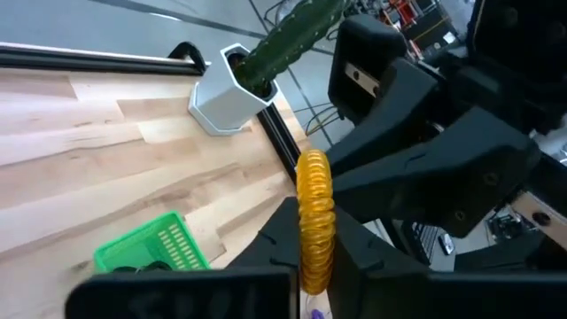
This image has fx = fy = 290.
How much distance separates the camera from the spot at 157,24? 211 centimeters
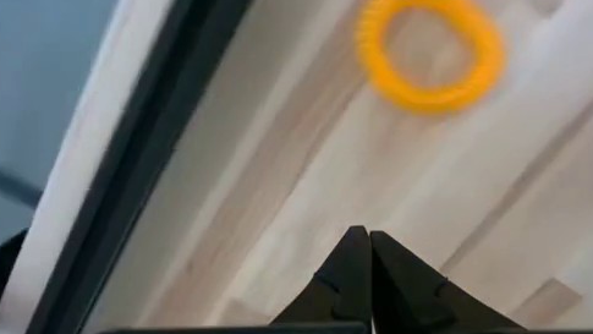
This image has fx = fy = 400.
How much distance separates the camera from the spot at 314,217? 22 centimeters
